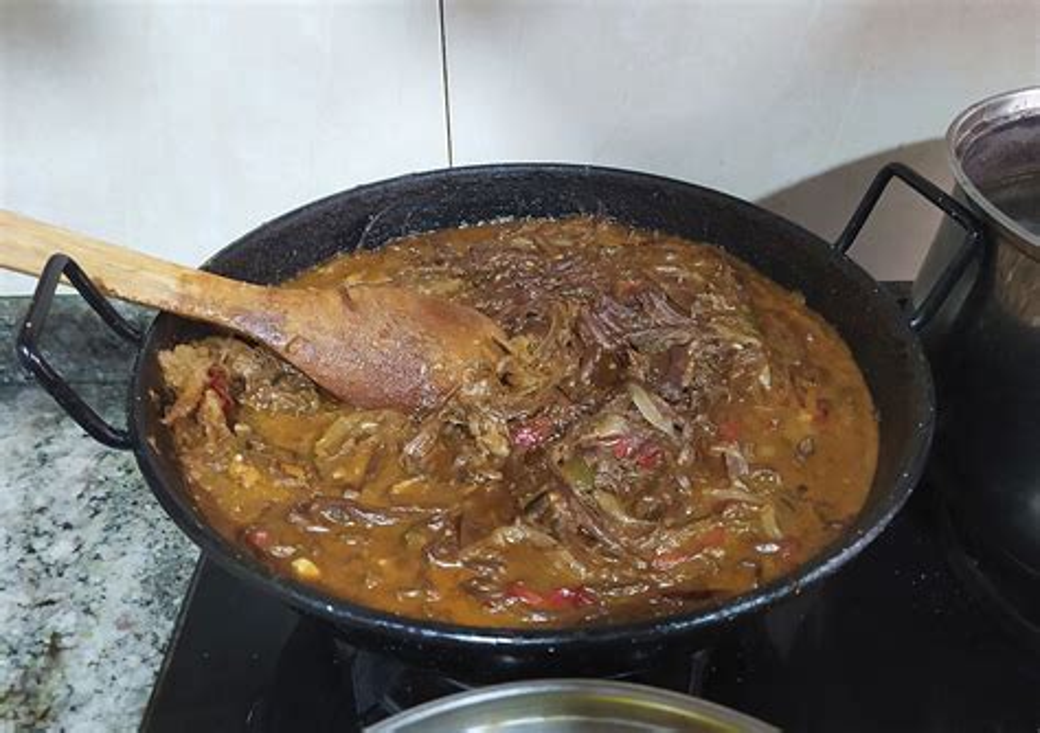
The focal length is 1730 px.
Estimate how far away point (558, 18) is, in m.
0.84
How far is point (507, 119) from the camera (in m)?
0.88
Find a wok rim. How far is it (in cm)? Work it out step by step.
Position in the image: (595, 630)
Endpoints: (161, 499), (931, 440)
Apparent size = sqrt((931 - 161)^2 + (499 - 440)^2) = 772 px
True size: about 28.6 cm
Depth = focal length * true size / apparent size = 1730 * 28.6 / 772 = 64.1 cm
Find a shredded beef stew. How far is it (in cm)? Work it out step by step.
Position in the image: (556, 442)
Endpoints: (187, 468), (872, 409)
Apparent size = sqrt((872 - 187)^2 + (468 - 409)^2) = 688 px
True size: about 29.7 cm
Depth = focal length * true size / apparent size = 1730 * 29.7 / 688 = 74.7 cm
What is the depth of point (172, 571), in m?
0.84
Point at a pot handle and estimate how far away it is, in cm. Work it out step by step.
Position in the image: (49, 371)
Endpoints: (49, 260), (97, 440)
Apparent size = sqrt((97 - 49)^2 + (440 - 260)^2) = 186 px
True size: about 7.3 cm
Depth = focal length * true size / apparent size = 1730 * 7.3 / 186 = 67.9 cm
